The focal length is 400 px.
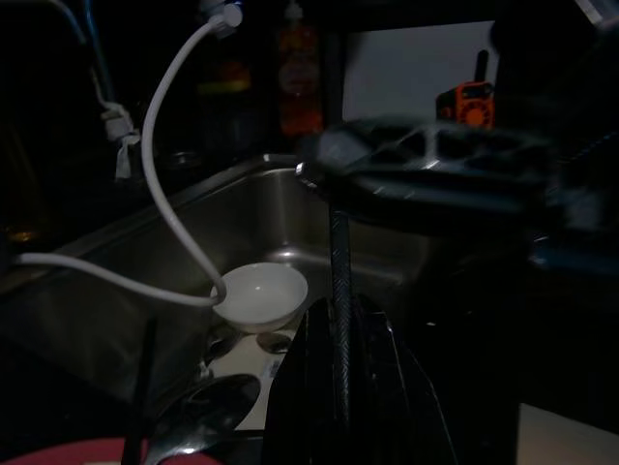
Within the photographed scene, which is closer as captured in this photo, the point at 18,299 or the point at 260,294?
the point at 18,299

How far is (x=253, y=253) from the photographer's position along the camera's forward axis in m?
0.674

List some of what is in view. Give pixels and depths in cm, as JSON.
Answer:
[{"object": "thin dark utensil", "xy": [339, 290], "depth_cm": 9.6}]

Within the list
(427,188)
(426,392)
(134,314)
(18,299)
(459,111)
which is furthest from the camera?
(459,111)

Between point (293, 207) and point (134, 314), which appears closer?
point (134, 314)

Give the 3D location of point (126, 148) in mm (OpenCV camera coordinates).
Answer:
(-236, -110, 489)

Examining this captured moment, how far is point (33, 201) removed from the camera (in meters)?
0.410

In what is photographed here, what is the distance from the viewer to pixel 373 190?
0.092m

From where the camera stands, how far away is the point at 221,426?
191 millimetres

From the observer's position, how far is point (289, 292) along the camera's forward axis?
0.593m

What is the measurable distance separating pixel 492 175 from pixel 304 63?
0.690m

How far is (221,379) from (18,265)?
0.974 ft

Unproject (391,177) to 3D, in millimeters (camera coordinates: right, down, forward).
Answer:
(19, -14, 94)

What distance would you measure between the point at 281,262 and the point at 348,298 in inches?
23.77

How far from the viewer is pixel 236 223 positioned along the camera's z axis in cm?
62.6

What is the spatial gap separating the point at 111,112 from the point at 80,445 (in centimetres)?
42.8

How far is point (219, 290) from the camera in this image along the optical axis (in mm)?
404

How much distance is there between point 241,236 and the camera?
640mm
